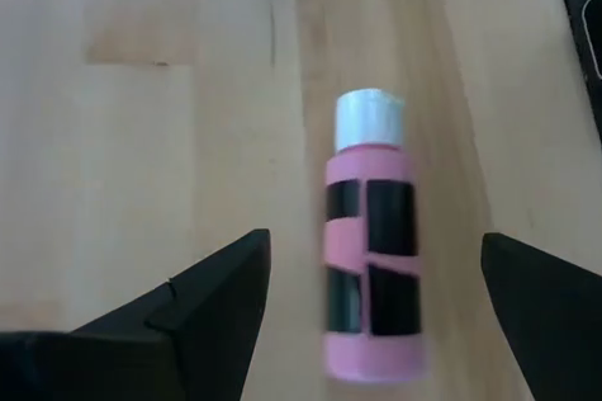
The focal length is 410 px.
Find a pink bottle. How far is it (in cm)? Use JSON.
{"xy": [375, 345], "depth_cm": 12.7}
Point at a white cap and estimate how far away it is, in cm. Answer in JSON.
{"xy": [369, 108], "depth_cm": 15.1}
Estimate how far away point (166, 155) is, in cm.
16.4
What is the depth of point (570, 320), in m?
0.072
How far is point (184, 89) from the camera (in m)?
0.171
